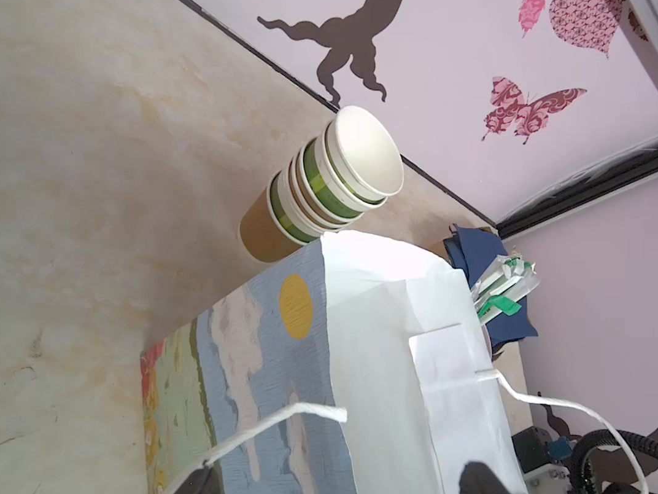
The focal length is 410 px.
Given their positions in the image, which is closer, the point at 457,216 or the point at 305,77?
the point at 305,77

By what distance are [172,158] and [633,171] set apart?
89.7 cm

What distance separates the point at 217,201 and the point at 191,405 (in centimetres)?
26.2

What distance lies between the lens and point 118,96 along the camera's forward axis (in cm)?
45.9

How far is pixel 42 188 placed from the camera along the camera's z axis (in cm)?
37.6

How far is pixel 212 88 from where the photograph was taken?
0.552m

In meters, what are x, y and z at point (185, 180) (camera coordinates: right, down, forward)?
(-0.164, -0.071, 0.475)

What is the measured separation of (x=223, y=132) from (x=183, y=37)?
132 mm

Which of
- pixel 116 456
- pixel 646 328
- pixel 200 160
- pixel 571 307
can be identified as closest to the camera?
pixel 116 456

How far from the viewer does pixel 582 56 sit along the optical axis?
0.685 meters

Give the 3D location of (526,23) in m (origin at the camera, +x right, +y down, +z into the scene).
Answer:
(0.308, -0.324, 0.642)

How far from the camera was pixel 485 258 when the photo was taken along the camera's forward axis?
753 millimetres

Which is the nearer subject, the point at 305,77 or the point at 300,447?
the point at 300,447

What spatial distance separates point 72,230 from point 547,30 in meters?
0.707

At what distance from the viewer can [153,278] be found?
0.411 metres

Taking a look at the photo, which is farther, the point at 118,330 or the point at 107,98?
the point at 107,98

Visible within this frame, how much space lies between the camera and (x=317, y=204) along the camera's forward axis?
0.384 meters

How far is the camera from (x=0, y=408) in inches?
11.95

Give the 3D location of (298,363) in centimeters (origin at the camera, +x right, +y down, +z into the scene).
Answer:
(-1.5, 5.3, 20.0)

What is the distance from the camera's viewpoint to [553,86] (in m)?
0.738

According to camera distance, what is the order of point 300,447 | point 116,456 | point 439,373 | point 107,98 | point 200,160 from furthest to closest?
point 200,160, point 107,98, point 116,456, point 439,373, point 300,447

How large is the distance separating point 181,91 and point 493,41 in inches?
19.31

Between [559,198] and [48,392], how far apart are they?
1.012 m
